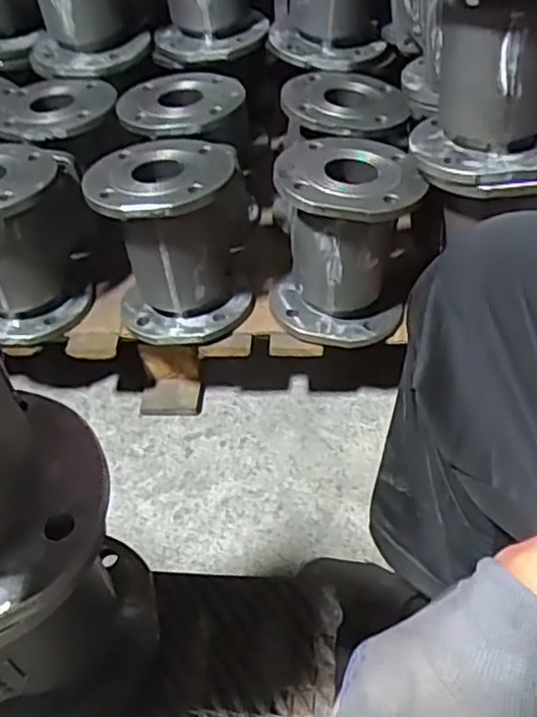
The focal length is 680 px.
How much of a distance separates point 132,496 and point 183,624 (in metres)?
0.353

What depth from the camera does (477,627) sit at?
1.031 ft

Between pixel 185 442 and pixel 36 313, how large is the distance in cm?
26.9

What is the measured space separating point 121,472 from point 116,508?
0.056 meters

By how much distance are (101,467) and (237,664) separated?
0.233 metres

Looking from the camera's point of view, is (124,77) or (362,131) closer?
(362,131)

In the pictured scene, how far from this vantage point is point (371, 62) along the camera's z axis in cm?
100.2

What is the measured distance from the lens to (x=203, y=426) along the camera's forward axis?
3.239 feet

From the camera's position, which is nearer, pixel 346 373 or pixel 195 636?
pixel 195 636

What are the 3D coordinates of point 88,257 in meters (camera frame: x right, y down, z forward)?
(-0.267, -0.149, 1.037)

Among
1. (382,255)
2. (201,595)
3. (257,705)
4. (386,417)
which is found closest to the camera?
(257,705)

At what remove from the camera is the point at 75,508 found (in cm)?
40.7

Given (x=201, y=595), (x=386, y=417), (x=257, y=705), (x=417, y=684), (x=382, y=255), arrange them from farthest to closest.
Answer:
(x=386, y=417) > (x=382, y=255) > (x=201, y=595) > (x=257, y=705) > (x=417, y=684)

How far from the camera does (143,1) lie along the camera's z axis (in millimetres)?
1091

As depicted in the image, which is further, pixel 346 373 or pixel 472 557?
pixel 346 373

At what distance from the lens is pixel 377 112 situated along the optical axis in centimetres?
93.3

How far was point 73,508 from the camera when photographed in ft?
1.334

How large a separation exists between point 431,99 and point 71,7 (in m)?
0.508

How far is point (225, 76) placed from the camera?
0.979 m

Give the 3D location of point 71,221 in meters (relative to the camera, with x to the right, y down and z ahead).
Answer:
(-0.272, -0.188, 0.967)

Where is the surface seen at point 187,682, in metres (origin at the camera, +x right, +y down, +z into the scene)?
(-0.065, 0.263, 0.543)

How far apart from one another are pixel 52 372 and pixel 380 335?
20.09 inches

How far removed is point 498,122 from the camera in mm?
729
